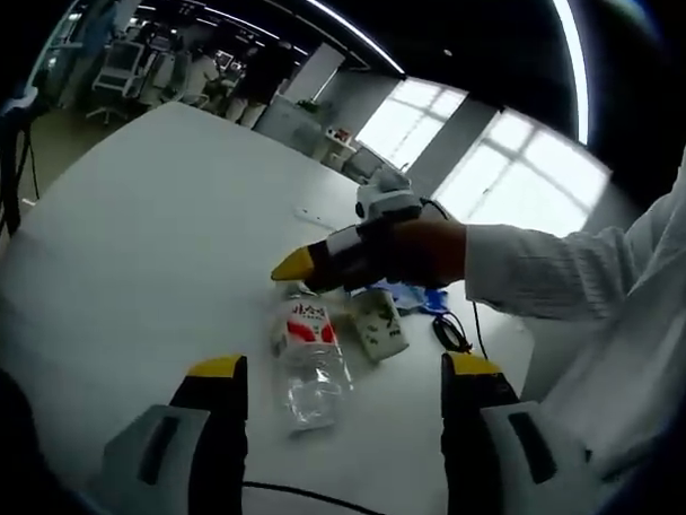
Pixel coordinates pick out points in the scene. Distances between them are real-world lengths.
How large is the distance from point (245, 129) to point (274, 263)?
2.443 ft

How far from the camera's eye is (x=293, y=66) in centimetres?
187.4

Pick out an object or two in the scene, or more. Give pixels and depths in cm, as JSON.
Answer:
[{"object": "bottle", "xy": [308, 357], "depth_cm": 18.0}, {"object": "white table", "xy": [146, 244], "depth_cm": 19.4}]

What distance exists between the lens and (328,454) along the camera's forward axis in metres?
0.155

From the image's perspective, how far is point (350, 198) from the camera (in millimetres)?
850

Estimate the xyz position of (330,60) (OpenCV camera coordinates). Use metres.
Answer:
(-0.326, -4.776, 4.310)

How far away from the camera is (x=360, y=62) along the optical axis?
14.489ft

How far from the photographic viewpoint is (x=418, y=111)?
3339mm

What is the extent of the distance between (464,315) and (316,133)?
4.797 ft

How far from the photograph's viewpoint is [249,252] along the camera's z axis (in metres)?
0.304

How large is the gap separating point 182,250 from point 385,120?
14.913 feet

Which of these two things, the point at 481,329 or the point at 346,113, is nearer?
the point at 481,329

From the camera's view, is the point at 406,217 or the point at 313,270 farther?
the point at 406,217

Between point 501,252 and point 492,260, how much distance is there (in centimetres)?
1.3

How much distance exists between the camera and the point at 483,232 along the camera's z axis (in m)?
0.212

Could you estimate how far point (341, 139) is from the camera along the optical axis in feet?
11.360

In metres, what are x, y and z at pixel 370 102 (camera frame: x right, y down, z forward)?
(0.578, -3.256, 4.213)

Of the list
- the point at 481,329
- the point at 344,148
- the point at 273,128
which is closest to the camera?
the point at 481,329
